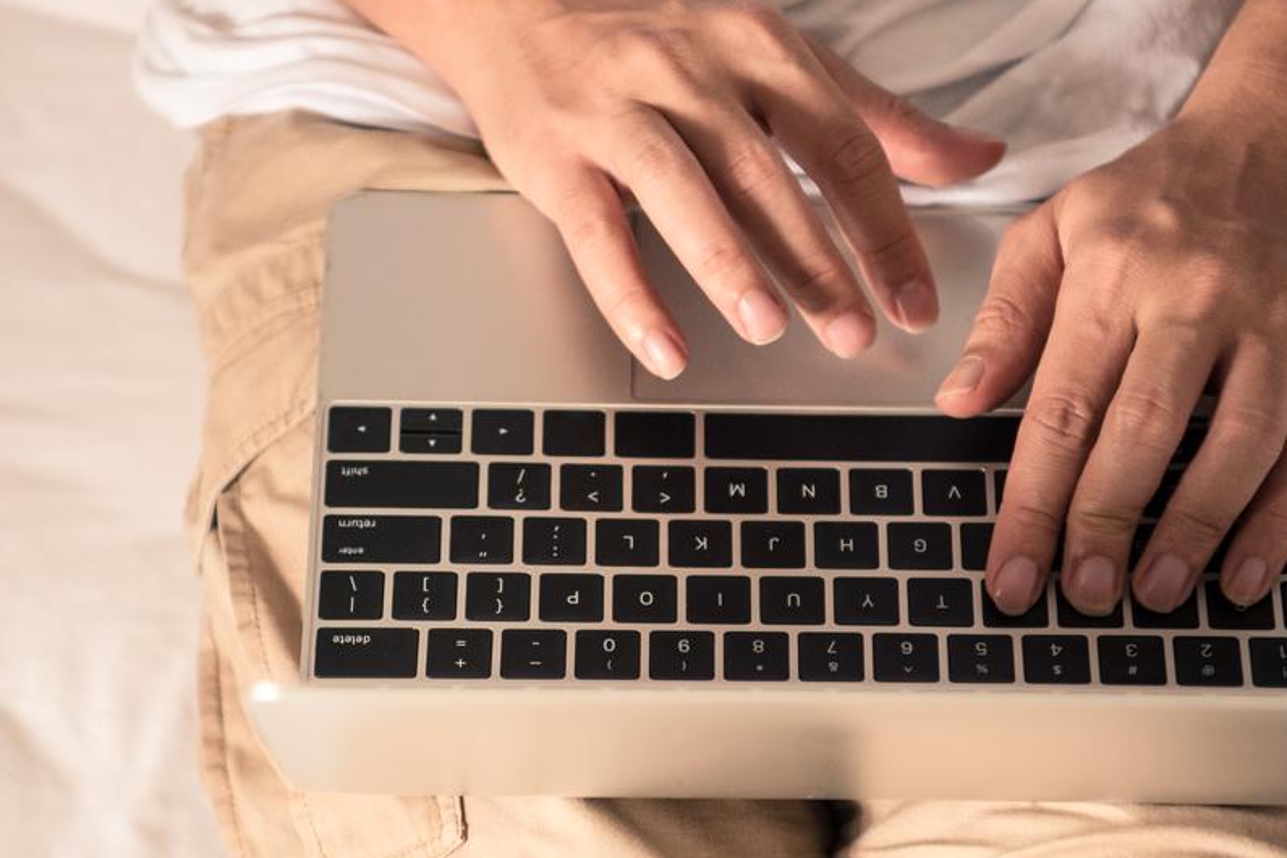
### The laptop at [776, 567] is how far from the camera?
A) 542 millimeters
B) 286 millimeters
A)

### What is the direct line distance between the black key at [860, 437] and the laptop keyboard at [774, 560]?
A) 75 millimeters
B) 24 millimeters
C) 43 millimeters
C)

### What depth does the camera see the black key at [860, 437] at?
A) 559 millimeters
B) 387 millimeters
A)

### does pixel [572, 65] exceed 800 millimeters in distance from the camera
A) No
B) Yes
A)

